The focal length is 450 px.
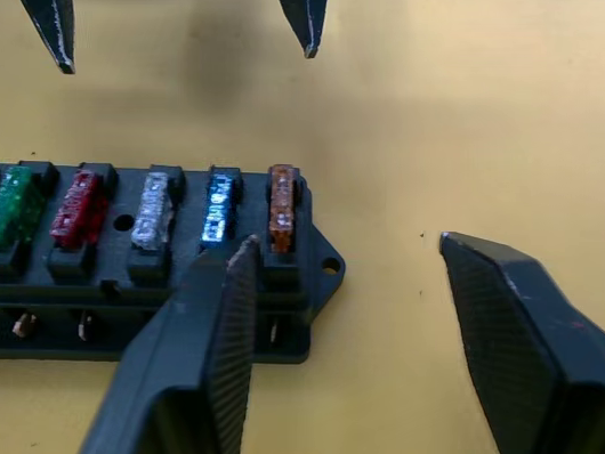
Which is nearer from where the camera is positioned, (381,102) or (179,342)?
(179,342)

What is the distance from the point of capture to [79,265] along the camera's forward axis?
0.362 ft

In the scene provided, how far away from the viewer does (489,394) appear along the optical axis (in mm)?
76

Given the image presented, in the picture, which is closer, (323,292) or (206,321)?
(206,321)

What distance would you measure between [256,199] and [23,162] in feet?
0.223

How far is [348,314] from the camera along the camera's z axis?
0.432 ft

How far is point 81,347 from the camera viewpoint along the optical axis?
0.124 metres

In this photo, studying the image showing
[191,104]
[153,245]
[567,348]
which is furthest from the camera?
[191,104]

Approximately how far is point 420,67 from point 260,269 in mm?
127

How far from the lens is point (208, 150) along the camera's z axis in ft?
0.541

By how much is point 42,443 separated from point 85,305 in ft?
0.126

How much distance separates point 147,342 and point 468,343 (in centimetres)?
5.8

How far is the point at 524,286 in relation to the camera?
2.70 inches

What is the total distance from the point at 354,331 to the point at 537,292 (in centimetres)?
6.7

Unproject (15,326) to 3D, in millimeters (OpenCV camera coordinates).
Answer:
(-78, 27, 123)

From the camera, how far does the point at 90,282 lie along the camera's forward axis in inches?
4.46

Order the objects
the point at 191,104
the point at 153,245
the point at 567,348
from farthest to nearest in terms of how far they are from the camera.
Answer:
1. the point at 191,104
2. the point at 153,245
3. the point at 567,348

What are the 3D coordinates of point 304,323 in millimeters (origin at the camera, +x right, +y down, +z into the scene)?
(1, 26, 123)

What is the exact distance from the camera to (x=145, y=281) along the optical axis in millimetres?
113

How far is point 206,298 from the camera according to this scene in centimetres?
7.0

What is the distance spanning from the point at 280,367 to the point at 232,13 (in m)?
0.160

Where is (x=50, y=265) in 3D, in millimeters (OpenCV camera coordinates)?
(-62, 9, 110)

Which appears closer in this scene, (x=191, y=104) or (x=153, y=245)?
(x=153, y=245)
